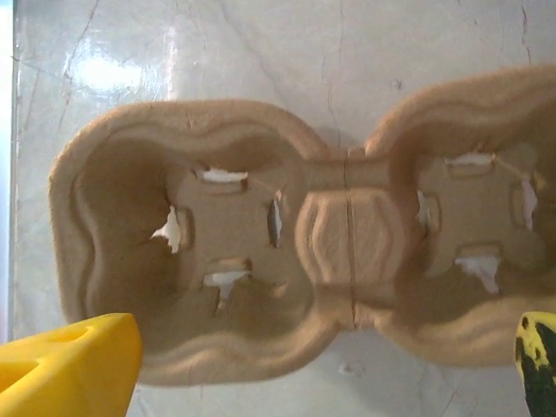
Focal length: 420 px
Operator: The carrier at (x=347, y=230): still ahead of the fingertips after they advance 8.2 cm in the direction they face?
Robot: nope
